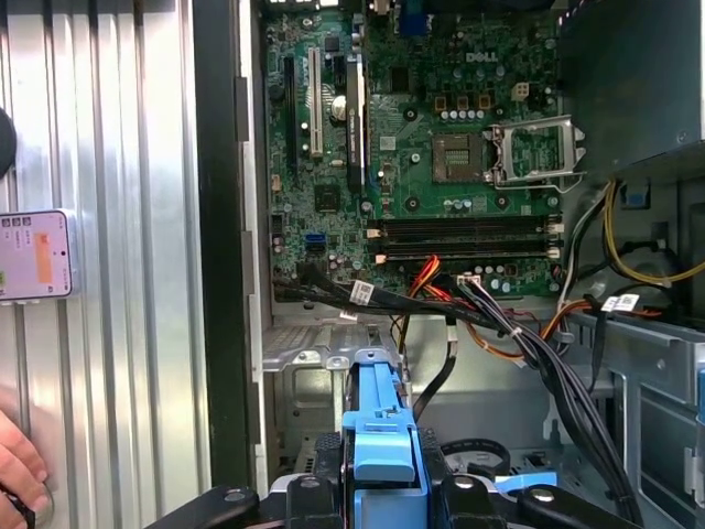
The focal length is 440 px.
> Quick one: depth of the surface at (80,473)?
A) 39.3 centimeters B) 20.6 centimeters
A
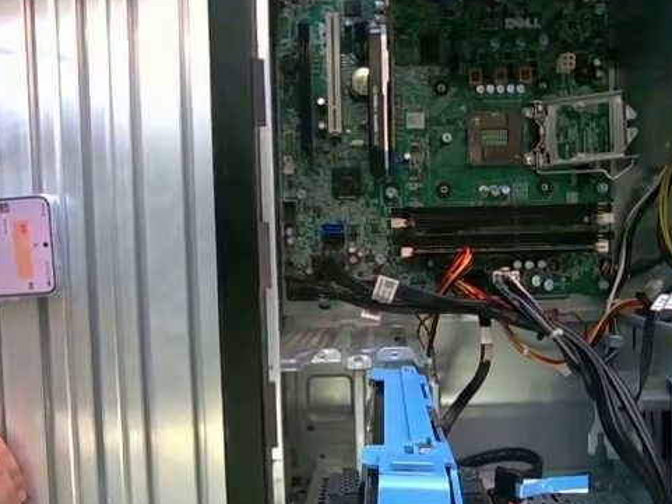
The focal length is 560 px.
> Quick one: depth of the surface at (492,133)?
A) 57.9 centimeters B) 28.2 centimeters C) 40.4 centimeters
C
